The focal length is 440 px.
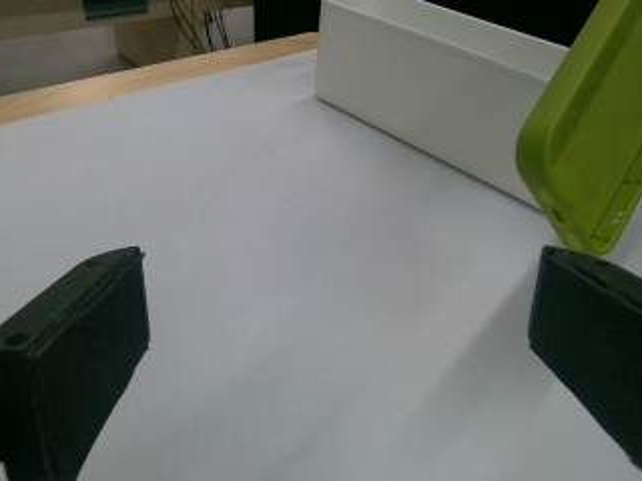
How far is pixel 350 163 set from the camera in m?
0.36

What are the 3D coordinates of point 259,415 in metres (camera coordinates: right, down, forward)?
(-0.028, 0.078, 0.192)

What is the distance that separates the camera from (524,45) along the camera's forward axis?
38.0 cm

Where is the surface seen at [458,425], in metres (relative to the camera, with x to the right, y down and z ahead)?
(0.063, 0.086, 0.206)

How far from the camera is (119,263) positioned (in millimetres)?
81

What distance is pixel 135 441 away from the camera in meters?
0.17

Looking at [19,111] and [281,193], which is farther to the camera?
[19,111]

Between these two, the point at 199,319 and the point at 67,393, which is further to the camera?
the point at 199,319

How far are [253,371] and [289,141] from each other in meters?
0.23

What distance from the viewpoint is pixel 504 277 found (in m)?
0.29

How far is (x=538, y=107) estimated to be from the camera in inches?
6.67

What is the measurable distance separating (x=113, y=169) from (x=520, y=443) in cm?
30.1

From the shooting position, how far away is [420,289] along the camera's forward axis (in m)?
0.27

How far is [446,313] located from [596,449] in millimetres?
91

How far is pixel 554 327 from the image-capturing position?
0.09 meters

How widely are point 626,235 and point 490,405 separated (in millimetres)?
217

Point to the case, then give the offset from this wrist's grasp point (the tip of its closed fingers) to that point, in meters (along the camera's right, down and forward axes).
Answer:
(620, 111), offset (0.128, -0.063, 0.085)
